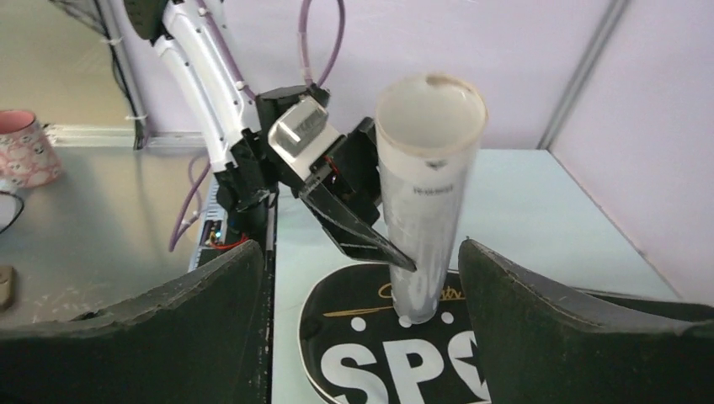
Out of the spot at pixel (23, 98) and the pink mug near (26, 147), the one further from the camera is the spot at pixel (23, 98).
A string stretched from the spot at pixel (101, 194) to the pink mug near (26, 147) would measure 13.4 centimeters.
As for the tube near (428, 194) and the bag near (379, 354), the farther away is the bag.
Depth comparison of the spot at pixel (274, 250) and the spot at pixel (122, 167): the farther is the spot at pixel (122, 167).
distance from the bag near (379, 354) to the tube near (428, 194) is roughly 33.0 centimeters
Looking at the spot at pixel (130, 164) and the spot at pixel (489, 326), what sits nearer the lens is the spot at pixel (489, 326).
